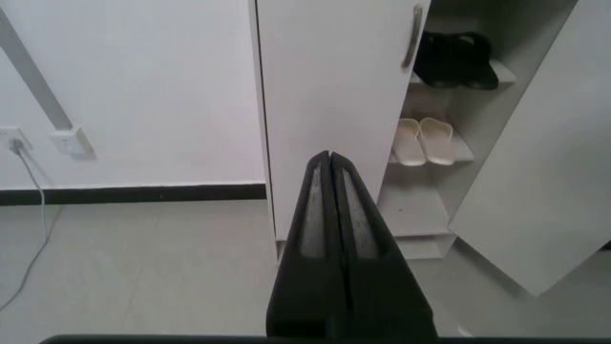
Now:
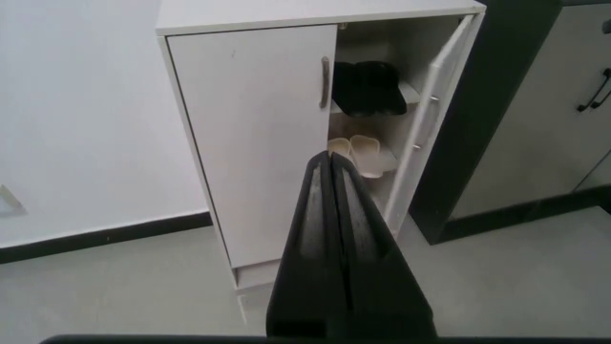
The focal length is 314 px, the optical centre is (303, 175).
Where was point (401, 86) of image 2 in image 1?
[492, 62]
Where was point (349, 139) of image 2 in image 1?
[419, 122]
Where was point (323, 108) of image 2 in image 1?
[404, 68]
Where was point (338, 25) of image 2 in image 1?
out of view
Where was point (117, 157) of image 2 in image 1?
[182, 113]
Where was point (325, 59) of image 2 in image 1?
[417, 10]
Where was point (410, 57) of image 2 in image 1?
[506, 32]
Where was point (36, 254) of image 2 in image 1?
[98, 200]
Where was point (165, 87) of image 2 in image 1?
[238, 44]
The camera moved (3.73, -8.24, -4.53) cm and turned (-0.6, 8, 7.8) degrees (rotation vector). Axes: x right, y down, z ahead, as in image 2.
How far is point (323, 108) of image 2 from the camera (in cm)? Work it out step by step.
Same point in image 1: (404, 68)
Lens distortion: small
Corrected for the turn = (404, 68) rotated by (0.6, -8, -7.8) degrees = (343, 58)
Parallax in y = 58 - 108 = -50 px
Pixels from centre = 58 - 175 = -117 px
Depth = (focal length * move down - pixels from centre * move ahead) / parallax = (314 * (-8.24) - (-117) * (-4.53)) / (-50) = (-2587.36 - 530.01) / (-50) = -3117.37 / (-50) = 62.3 cm
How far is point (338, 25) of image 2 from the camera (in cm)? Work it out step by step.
Same point in image 1: out of view, so can't triangulate
Depth: about 51.9 cm
